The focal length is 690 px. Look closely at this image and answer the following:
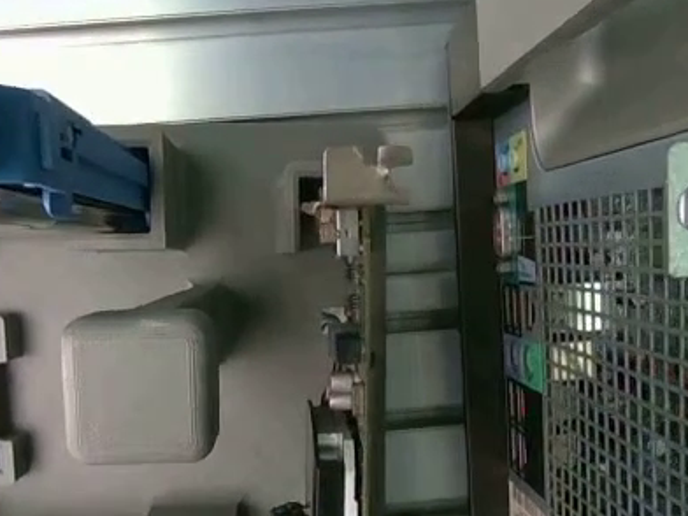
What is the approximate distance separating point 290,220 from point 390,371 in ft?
0.272

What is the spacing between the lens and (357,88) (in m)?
0.276

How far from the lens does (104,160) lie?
0.175m

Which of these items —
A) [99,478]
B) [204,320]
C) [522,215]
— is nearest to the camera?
[204,320]

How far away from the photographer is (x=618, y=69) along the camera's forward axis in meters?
0.208

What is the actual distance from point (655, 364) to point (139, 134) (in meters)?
0.168

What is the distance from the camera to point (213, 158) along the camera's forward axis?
26.8 centimetres

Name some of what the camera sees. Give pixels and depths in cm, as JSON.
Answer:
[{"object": "gpu", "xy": [336, 499], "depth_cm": 19.6}]

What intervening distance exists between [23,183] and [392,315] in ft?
0.592

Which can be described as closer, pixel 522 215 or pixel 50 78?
pixel 522 215

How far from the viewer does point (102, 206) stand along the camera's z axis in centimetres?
18.8

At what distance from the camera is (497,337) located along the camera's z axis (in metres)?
0.263

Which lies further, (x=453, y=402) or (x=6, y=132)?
(x=453, y=402)

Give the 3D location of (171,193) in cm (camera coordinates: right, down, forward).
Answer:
(-6.0, -2.2, 23.9)

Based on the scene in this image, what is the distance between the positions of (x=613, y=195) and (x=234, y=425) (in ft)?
0.546

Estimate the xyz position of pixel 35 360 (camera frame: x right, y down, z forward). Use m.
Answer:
(-0.121, 0.040, 0.263)

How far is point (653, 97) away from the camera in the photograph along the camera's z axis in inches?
6.97

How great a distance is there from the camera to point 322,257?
27.2cm
